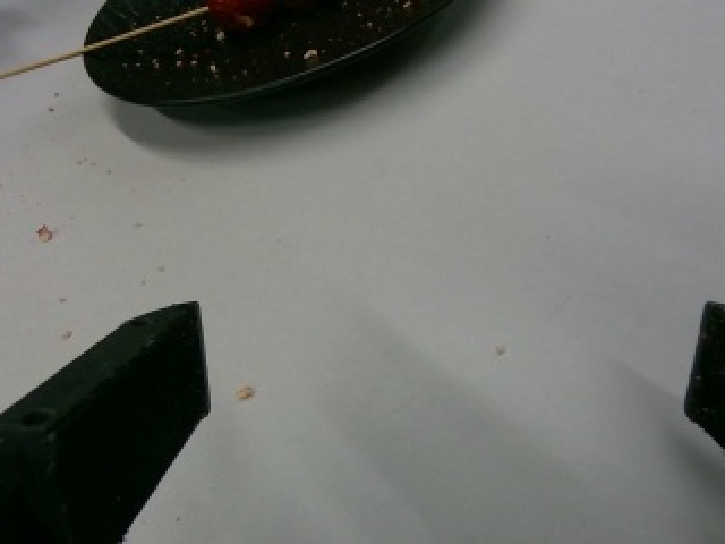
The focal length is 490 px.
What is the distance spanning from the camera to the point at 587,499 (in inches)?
3.83

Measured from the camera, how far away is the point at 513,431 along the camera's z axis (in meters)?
0.109

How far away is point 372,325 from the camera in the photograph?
5.38 inches

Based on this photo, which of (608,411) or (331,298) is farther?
(331,298)

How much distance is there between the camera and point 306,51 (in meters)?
0.208

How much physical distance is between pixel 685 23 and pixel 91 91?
278 mm

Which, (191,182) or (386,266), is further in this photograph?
(191,182)

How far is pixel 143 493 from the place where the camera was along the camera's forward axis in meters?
0.073

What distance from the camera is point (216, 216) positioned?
181mm

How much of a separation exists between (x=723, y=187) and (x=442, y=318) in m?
0.087

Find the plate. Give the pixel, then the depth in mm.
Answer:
[205, 69], 220 mm

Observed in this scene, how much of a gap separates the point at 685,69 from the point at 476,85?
7.1cm

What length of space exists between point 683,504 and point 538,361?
0.132 ft

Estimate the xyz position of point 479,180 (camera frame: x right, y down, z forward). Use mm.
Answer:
(38, -30, 156)

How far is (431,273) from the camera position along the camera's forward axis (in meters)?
0.141

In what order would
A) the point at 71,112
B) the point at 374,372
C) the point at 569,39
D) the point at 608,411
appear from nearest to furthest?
the point at 608,411
the point at 374,372
the point at 569,39
the point at 71,112

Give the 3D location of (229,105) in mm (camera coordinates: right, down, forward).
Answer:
(-58, -74, 223)

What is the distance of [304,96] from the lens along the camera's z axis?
211 millimetres
